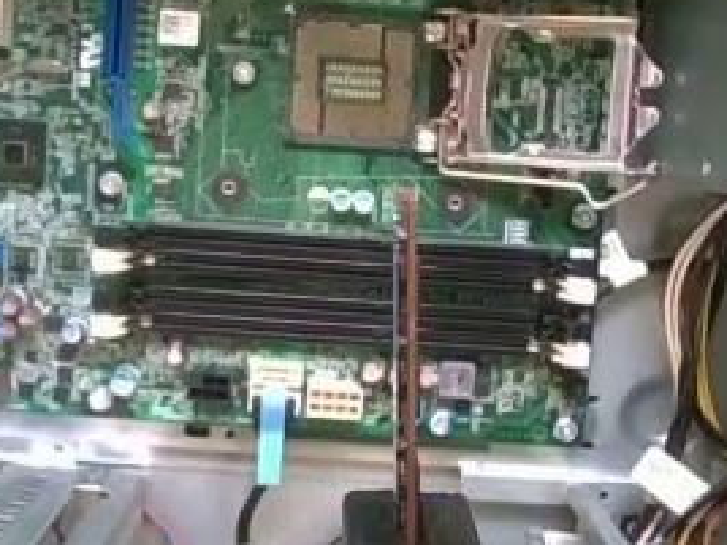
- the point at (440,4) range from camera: 34.6 cm
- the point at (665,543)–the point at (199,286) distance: 17.0 cm
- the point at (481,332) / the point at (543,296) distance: 2.3 cm
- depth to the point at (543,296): 35.4 cm
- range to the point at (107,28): 33.7 cm
